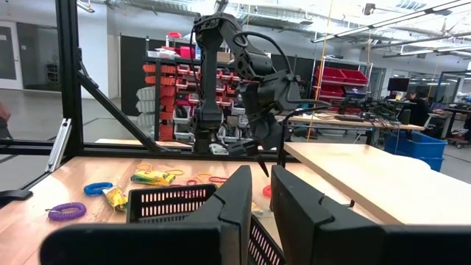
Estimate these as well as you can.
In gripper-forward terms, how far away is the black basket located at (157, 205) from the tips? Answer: 10.0 inches
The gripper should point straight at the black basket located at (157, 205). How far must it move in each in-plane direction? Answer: 6.0 inches left, 8.3 inches down
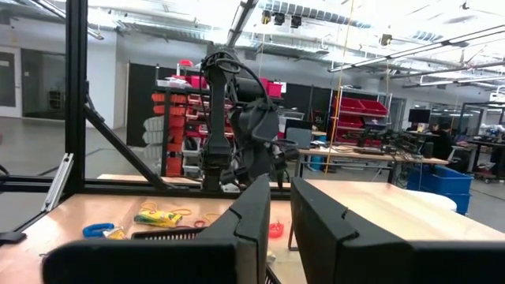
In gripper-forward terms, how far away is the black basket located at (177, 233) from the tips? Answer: 10.1 inches
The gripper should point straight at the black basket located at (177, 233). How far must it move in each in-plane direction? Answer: 5.5 inches left, 9.5 inches down
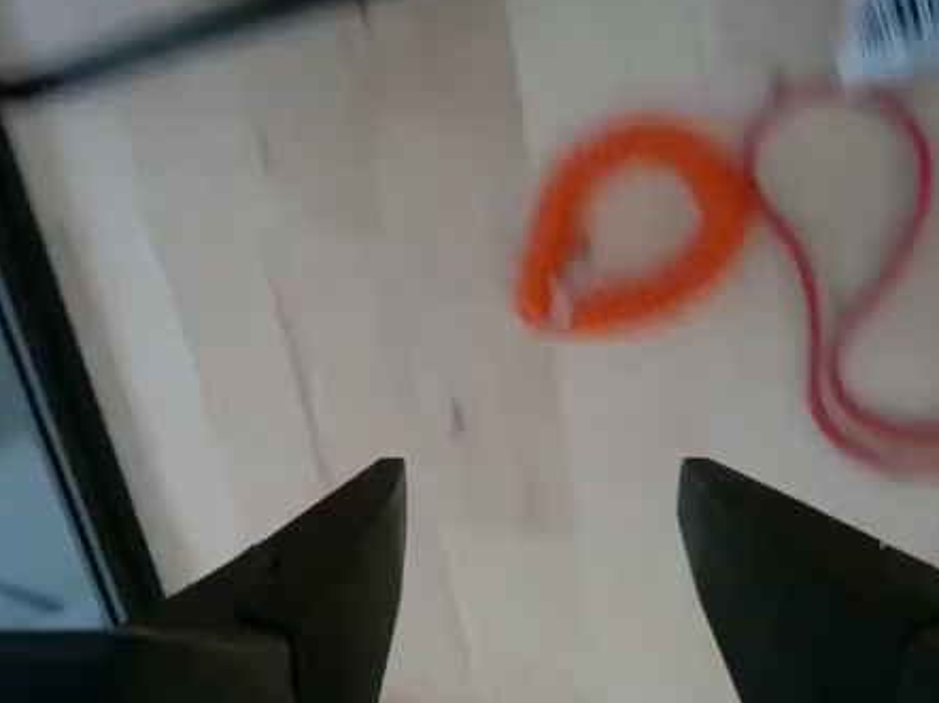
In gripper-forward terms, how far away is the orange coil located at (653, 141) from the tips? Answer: 2.4 inches
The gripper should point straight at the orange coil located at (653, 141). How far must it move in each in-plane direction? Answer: 1.1 inches right, 1.9 inches up
